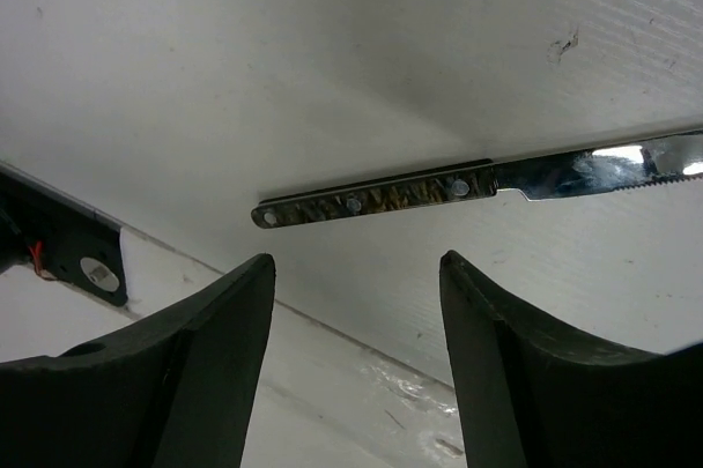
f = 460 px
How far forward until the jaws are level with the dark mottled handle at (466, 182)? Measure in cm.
approx. 3.4 cm
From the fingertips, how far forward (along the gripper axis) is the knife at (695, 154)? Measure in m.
approx. 0.020 m
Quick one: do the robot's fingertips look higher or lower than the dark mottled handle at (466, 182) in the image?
lower
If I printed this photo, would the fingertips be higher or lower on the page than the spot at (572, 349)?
higher
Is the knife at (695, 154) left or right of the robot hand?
right
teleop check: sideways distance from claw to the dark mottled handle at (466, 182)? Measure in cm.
4.0 cm to the right
